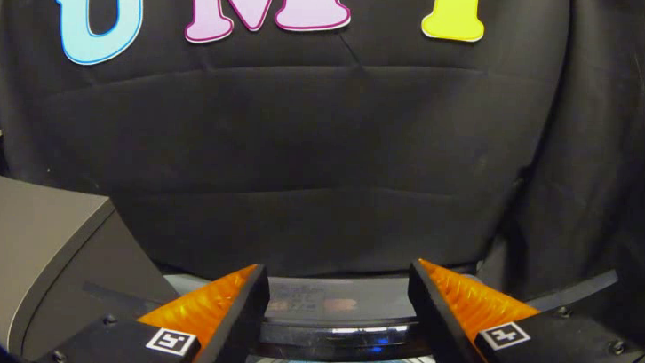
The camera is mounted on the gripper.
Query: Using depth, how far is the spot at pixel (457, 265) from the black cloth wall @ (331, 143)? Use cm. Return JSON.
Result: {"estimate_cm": 64}
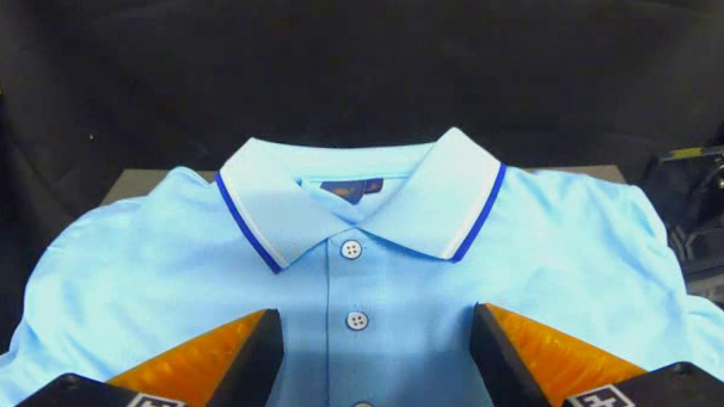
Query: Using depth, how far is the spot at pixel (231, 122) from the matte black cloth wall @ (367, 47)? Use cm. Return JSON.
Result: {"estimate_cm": 32}
